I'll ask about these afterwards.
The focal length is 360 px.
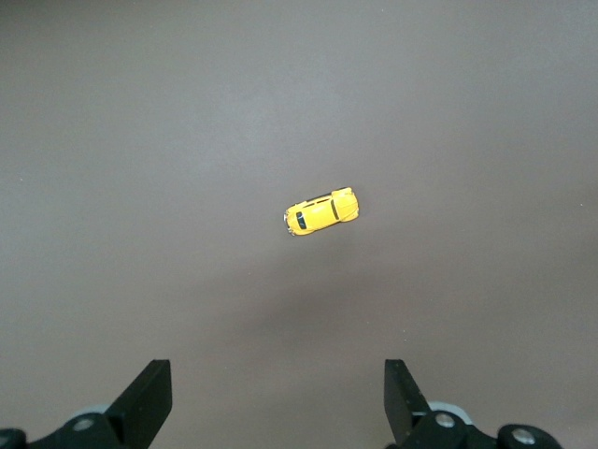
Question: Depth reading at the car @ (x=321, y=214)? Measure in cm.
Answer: That's 51.5 centimetres.

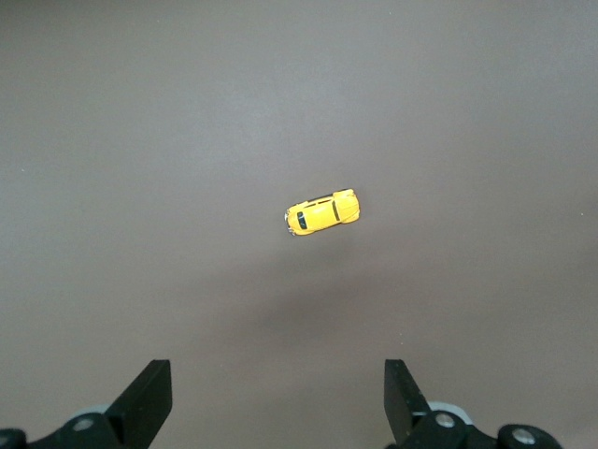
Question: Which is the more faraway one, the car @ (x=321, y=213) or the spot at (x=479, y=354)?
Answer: The spot at (x=479, y=354), I'd say.

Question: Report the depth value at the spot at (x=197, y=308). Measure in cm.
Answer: 56.0 centimetres from the camera.

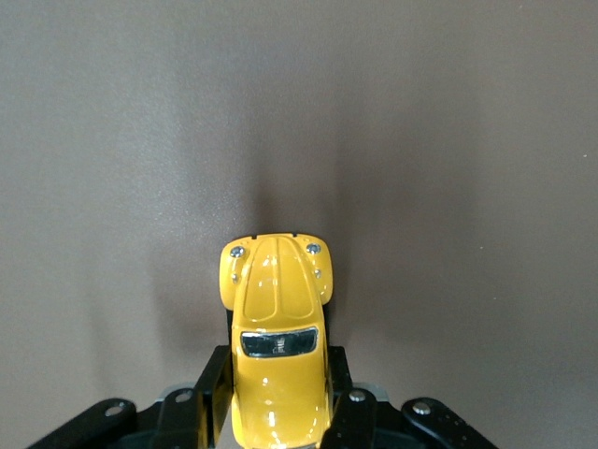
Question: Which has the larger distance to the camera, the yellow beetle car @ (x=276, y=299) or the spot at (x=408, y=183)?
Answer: the spot at (x=408, y=183)

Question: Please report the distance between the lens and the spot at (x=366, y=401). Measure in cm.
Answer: Looks like 11.3 centimetres.

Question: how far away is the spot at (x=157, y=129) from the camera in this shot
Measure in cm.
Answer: 15.3 centimetres.

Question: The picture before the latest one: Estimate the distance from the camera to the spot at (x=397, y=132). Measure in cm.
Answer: Approximately 53.5 centimetres.

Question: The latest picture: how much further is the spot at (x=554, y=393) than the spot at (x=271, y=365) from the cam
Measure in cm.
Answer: Around 5.8 centimetres deeper.

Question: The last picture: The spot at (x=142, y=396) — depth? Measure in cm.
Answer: Its depth is about 17.1 centimetres.

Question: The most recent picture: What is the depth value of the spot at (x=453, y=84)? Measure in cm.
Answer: I'd say 16.1 centimetres.

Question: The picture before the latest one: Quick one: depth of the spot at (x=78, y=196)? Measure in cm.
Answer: 52.7 centimetres, roughly.

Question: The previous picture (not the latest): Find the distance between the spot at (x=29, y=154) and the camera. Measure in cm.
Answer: Approximately 51.6 centimetres.

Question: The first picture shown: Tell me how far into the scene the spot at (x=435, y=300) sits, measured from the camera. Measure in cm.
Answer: 57.6 centimetres from the camera.

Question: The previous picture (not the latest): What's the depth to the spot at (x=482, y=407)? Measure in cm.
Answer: The spot at (x=482, y=407) sits about 60.6 centimetres away.

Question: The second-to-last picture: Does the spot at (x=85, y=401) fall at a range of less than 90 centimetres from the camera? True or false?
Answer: True.

